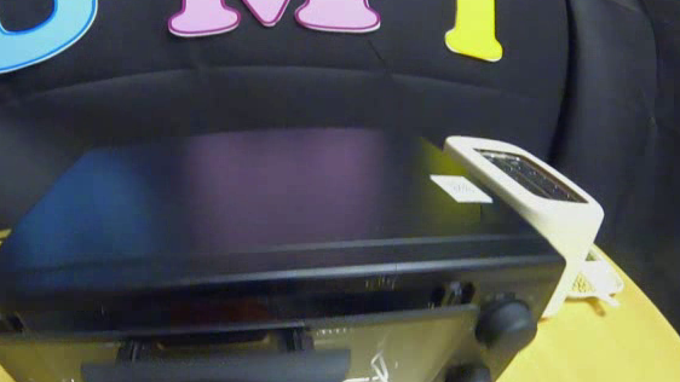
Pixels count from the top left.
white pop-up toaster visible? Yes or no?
yes
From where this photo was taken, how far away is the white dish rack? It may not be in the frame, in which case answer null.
null
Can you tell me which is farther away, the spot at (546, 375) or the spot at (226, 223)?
the spot at (546, 375)
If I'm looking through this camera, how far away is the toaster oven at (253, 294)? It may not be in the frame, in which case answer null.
about 0.155 m
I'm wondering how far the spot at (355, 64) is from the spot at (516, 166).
about 0.375 m
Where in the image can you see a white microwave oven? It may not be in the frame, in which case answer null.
null
